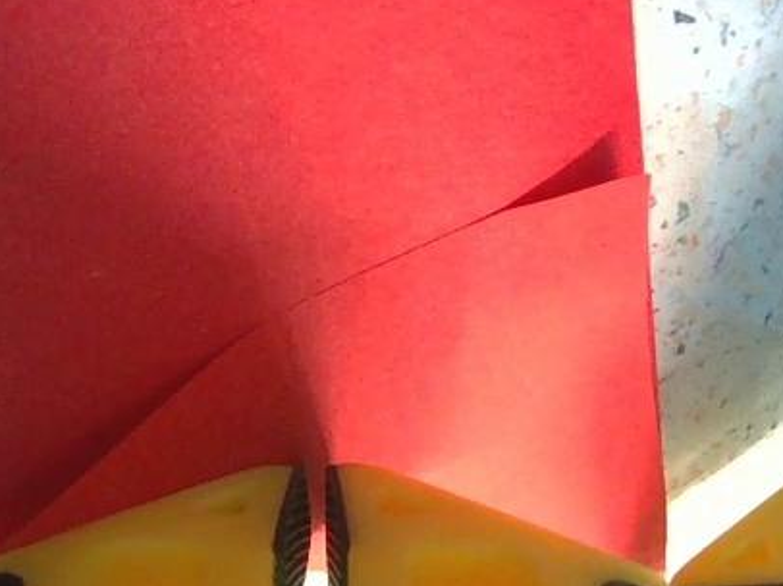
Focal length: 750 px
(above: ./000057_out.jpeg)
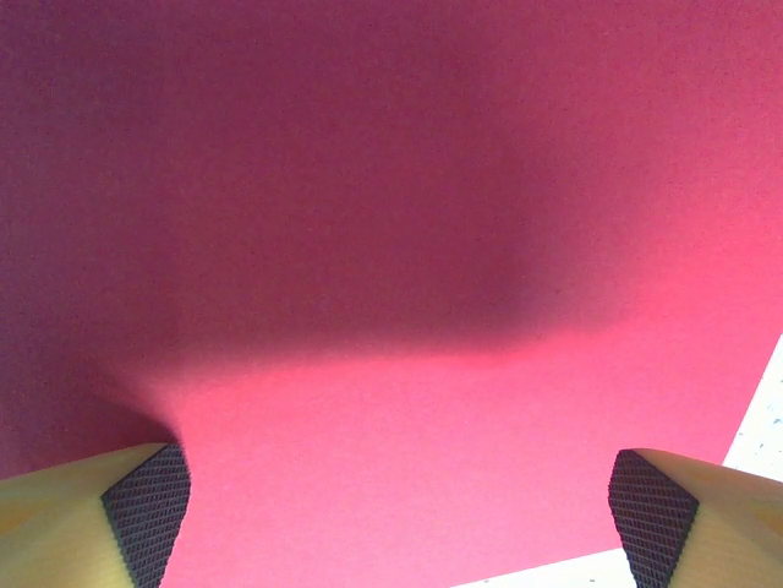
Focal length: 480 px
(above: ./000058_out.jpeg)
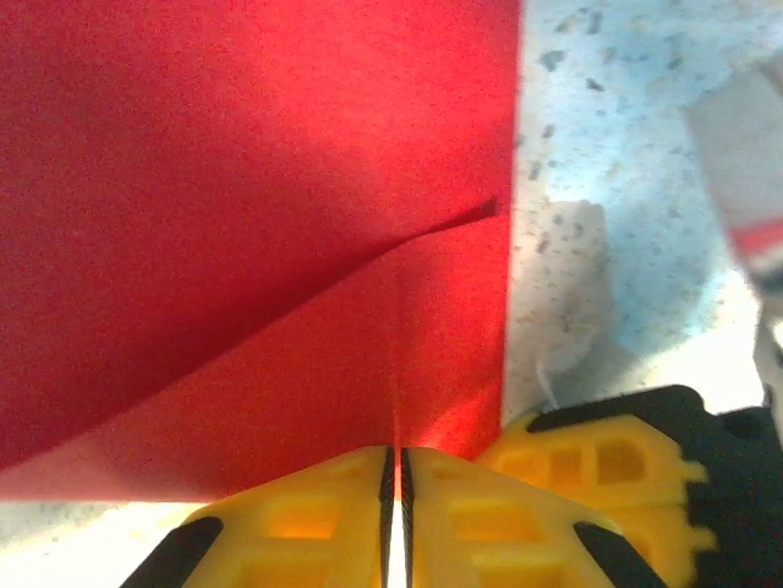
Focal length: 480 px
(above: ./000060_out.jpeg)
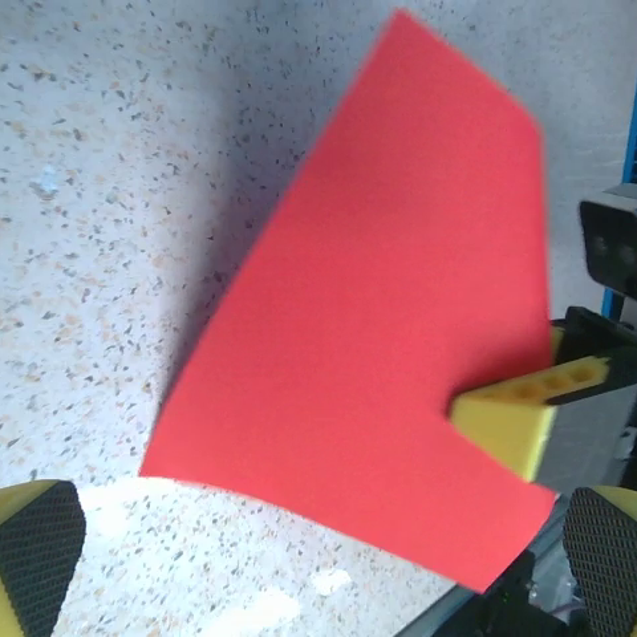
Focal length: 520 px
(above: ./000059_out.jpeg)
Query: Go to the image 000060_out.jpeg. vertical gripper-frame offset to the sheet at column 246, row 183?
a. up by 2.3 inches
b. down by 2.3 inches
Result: a
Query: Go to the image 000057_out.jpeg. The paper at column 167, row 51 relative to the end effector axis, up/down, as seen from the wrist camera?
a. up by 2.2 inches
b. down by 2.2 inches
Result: a
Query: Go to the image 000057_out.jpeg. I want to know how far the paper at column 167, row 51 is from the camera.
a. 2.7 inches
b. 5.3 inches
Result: a
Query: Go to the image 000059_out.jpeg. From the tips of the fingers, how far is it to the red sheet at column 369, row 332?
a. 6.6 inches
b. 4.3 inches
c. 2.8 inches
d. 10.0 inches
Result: b
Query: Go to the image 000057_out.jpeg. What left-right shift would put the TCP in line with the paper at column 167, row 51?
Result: Left by 0.5 inches
